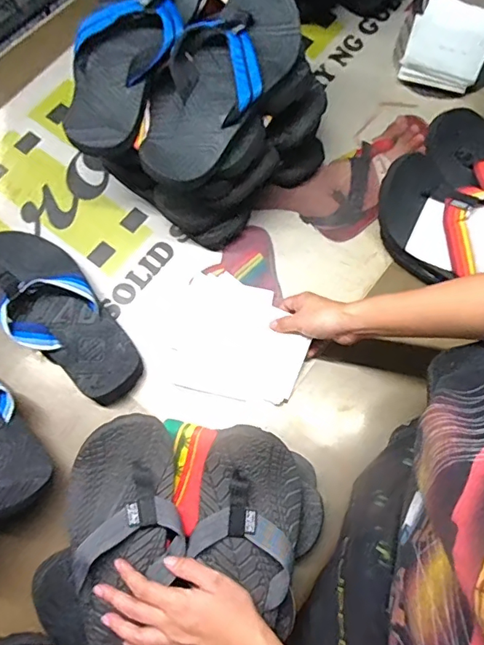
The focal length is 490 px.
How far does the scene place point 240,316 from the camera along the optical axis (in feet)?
2.10

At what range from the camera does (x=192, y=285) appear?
2.164 ft

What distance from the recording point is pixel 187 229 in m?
0.64

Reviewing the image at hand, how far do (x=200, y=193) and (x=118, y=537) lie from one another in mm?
374

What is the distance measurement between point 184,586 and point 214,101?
500 mm

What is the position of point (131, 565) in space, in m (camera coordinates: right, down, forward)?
(-0.104, 0.233, 0.465)

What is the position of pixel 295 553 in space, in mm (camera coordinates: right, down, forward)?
(55, 237, 488)

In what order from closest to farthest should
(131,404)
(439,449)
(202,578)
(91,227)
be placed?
(439,449) → (202,578) → (131,404) → (91,227)

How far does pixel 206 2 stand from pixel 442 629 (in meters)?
0.66

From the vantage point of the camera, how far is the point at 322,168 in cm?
69.5

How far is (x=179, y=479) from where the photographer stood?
519 mm

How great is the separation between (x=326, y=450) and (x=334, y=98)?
513mm

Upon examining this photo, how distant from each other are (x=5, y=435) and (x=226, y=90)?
452mm

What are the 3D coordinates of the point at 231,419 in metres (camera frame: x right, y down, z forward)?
(-0.012, 0.120, 0.602)

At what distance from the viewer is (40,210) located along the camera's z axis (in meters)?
0.72

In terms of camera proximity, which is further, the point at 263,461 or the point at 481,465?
the point at 263,461

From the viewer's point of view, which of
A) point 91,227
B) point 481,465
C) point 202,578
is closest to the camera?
point 481,465

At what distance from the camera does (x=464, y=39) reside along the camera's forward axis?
29.64 inches

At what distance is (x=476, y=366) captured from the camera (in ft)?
1.38

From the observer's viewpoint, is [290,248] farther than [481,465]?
Yes

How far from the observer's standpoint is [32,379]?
63.6 cm

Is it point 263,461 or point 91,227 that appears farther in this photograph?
point 91,227

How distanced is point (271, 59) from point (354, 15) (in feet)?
1.15
